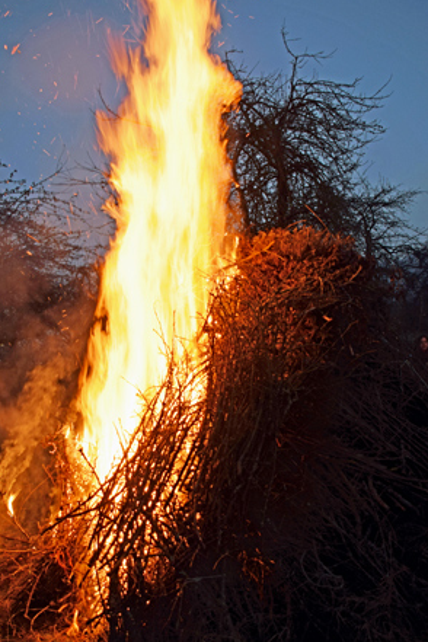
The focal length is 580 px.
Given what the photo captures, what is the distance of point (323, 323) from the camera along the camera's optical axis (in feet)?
12.7

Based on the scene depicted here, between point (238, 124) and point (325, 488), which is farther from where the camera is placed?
point (238, 124)

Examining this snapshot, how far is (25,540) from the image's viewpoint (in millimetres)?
3928

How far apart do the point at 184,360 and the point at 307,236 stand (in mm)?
1285

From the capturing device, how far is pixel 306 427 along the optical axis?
3.35 meters

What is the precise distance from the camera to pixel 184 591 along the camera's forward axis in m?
3.05

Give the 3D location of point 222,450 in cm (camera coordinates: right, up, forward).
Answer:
(4, -72, 320)

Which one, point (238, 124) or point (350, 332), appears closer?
point (350, 332)

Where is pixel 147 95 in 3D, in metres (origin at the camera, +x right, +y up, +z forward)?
(-0.59, 2.00, 5.14)

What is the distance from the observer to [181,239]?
476 cm

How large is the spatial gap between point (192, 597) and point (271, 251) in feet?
7.88

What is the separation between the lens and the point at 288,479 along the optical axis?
3238mm

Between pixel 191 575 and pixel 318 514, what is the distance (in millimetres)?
786

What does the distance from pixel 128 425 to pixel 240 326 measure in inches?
51.6

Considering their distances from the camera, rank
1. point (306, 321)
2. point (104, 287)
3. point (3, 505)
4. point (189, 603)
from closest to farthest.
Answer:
point (189, 603), point (306, 321), point (104, 287), point (3, 505)

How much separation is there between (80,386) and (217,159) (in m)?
2.34

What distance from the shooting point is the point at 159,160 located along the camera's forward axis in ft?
16.1

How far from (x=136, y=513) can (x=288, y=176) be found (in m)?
9.72

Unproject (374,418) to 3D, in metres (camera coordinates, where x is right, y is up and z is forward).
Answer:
(1.05, -0.64, 3.80)

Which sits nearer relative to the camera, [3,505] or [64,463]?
[64,463]

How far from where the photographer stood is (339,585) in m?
3.18

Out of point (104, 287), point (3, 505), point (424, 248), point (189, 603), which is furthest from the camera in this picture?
point (424, 248)

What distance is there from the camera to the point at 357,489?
341 centimetres
